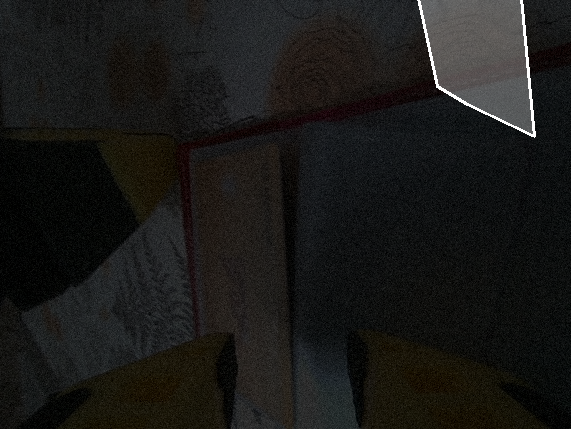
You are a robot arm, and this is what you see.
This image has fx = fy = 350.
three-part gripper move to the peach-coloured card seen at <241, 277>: Left by 1.7 centimeters, then up by 0.1 centimeters, then forward by 3.1 centimeters.
